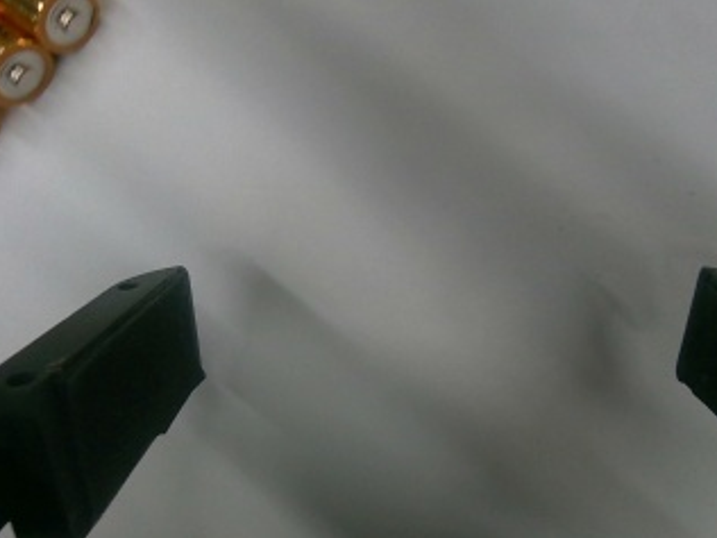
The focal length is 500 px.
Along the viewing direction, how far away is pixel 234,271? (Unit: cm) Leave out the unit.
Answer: 10.7
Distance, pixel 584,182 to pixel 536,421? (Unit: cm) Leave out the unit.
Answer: 5.3
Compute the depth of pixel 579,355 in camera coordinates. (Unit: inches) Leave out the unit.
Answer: 4.1
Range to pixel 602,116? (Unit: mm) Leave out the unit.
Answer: 104
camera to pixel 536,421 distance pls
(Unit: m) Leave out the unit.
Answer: 0.105
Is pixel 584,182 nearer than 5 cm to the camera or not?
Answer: no
